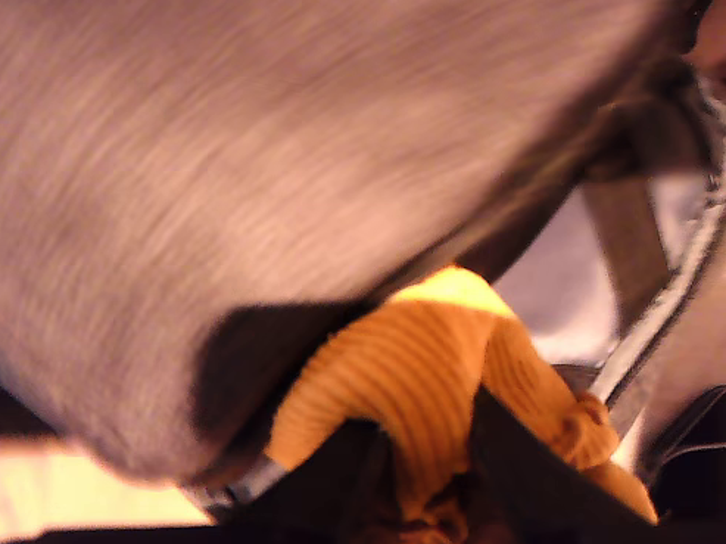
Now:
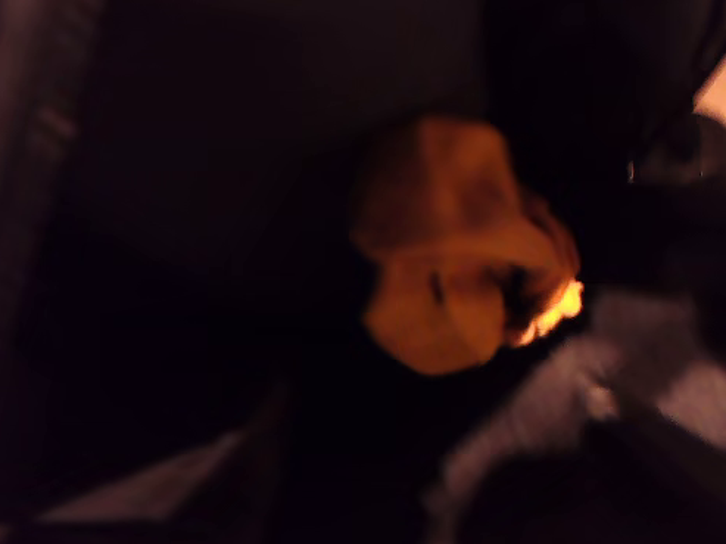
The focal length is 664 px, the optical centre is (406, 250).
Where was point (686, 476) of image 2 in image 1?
on the gripper
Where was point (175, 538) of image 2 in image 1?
on the gripper
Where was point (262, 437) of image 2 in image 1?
on the gripper
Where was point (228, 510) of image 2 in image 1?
on the gripper
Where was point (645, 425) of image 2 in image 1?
on the gripper
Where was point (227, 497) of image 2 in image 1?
on the gripper
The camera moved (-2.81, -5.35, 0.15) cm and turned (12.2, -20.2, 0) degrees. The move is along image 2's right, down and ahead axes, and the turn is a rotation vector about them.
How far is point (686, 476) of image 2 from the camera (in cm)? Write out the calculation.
Match in image 1: it moves with the camera, so can't triangulate
Depth ≈ 8.9 cm
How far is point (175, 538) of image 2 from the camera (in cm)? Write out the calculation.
Match in image 1: it moves with the camera, so can't triangulate
Depth ≈ 8.5 cm
